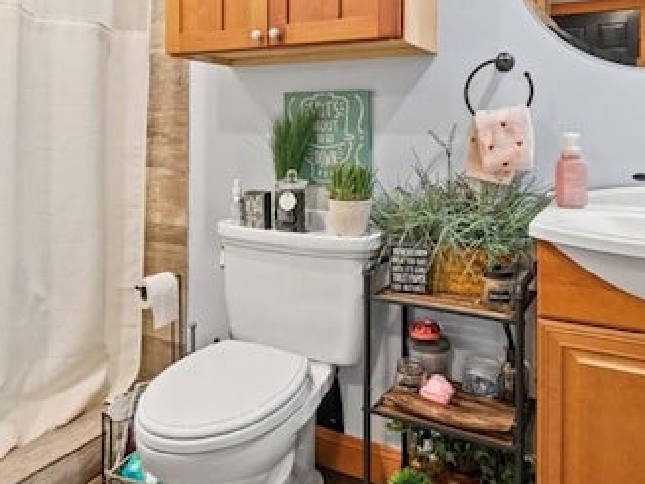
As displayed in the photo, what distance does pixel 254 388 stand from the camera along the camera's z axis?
4.89ft

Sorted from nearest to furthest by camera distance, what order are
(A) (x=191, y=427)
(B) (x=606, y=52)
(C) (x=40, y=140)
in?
(A) (x=191, y=427) → (B) (x=606, y=52) → (C) (x=40, y=140)

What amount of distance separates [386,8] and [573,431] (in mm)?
1072

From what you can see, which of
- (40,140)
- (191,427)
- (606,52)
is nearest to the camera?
(191,427)

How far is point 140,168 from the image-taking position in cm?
226

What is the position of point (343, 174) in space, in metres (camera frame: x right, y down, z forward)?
(0.06, -0.20, 1.70)

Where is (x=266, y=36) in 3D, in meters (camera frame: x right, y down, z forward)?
(-0.16, -0.59, 1.63)

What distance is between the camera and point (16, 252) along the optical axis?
1.90 m

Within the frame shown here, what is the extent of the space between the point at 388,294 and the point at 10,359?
125 centimetres

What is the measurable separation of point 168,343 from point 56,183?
764 mm

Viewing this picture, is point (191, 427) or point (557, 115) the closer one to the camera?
point (191, 427)

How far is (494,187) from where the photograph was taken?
1663 mm

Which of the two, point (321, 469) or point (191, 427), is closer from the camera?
point (191, 427)

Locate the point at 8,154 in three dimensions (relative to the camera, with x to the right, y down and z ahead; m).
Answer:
(-0.99, -0.28, 1.80)

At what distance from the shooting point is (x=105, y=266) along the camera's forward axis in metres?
2.21

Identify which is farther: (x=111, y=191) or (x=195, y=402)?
(x=111, y=191)

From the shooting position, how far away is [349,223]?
168cm

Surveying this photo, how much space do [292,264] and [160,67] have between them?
1069 mm

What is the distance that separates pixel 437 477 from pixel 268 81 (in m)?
1.36

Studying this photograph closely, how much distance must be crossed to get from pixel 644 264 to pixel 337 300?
0.80m

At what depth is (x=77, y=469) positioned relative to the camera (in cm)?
193

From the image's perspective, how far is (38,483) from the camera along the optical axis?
5.92 ft

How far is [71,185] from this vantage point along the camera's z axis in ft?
6.67
